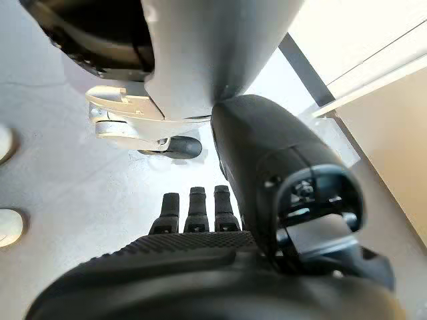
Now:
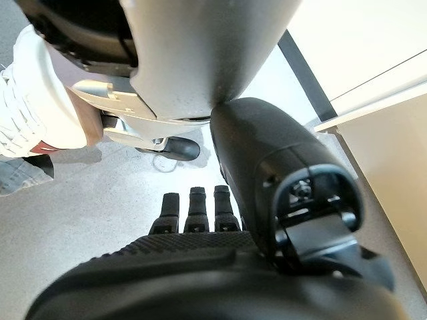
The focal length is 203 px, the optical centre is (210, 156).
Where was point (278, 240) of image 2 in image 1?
on the gripper
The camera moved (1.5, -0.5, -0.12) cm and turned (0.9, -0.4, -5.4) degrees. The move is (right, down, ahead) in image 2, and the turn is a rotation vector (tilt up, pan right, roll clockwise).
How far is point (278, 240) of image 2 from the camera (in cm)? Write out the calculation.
Same point in image 1: it moves with the camera, so can't triangulate
Estimated depth ≈ 5.2 cm
